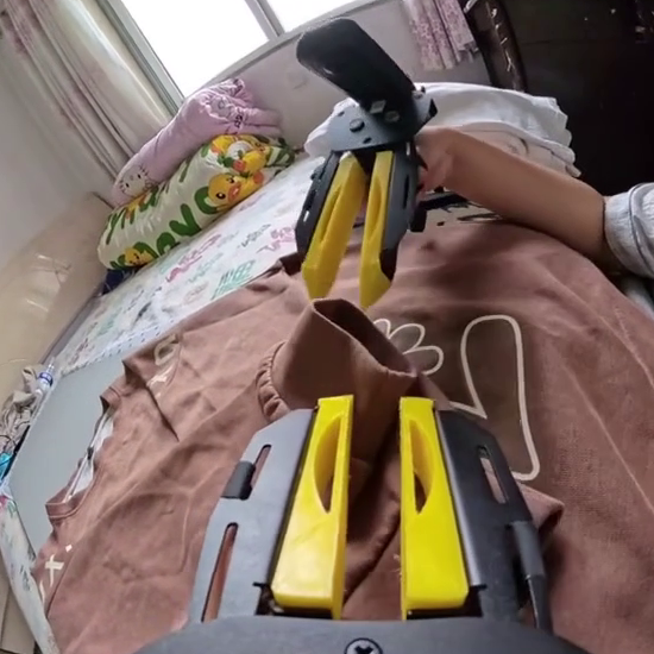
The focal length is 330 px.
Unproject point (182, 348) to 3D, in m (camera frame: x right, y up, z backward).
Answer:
(-0.247, -0.030, -0.546)

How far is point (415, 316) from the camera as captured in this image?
0.318 meters

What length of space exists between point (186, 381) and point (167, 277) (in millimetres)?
804

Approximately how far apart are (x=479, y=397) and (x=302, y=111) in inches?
82.29

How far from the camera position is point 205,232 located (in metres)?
1.420

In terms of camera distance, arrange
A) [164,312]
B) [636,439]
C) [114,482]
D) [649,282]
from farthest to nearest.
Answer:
[164,312] → [114,482] → [649,282] → [636,439]

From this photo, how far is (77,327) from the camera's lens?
1.901m

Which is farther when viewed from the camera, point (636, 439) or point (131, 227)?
point (131, 227)

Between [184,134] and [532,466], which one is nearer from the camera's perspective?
[532,466]

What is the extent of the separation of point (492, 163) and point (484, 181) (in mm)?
21

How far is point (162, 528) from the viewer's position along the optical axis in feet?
0.956

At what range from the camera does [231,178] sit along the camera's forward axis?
146.1 centimetres

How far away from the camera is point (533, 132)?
1.448 feet

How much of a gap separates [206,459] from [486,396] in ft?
0.929

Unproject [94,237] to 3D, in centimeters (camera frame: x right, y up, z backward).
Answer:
(-186.8, 78.9, -234.1)

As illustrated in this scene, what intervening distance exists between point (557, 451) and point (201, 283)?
0.850 metres

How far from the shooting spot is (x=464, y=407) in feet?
0.726

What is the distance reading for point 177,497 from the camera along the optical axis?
31.0cm

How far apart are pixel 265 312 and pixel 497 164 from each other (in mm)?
354

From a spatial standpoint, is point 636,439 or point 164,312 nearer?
point 636,439

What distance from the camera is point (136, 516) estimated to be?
1.057 ft

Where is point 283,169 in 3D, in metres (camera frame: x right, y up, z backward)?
(-0.247, 0.853, -1.734)

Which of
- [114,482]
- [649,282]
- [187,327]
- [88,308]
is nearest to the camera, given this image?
[649,282]
